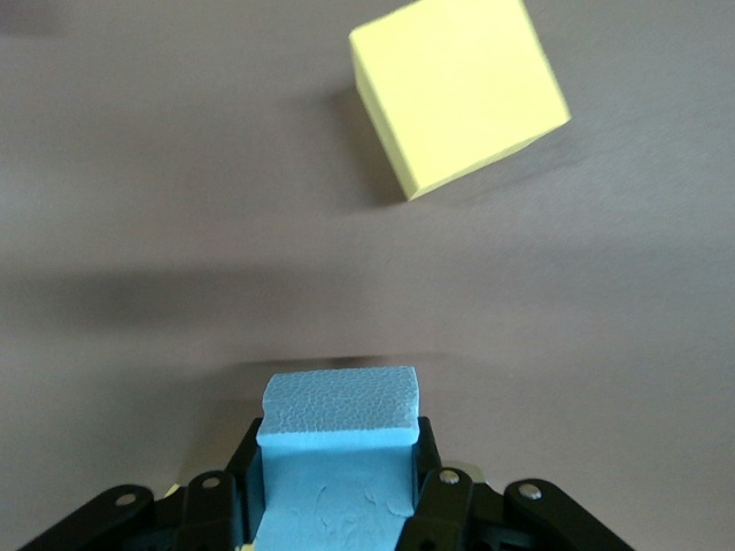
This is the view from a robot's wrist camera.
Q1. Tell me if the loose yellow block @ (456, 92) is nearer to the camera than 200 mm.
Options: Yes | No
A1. Yes

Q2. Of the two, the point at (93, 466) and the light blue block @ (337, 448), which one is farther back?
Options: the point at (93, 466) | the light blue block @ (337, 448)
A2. the point at (93, 466)

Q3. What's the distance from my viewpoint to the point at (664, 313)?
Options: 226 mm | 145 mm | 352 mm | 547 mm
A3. 226 mm

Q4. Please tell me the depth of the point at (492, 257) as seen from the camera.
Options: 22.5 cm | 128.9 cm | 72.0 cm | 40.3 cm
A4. 22.5 cm

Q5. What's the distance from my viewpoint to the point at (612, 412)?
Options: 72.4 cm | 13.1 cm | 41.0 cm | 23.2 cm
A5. 23.2 cm

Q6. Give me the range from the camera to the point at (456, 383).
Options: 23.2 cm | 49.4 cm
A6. 23.2 cm

